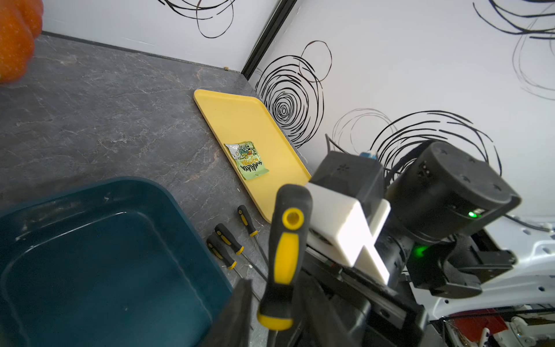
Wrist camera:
Input: What is the lateral distance, with direction, from the gripper tips to the green packet? Report lengths in centimetres.
Output: left by 6.7
Input: How far in front of the tool tip does the green packet sit along the tool axis, ignoring sideways offset? Report lengths in centimetres. Leave out the unit.
Output: 39.4
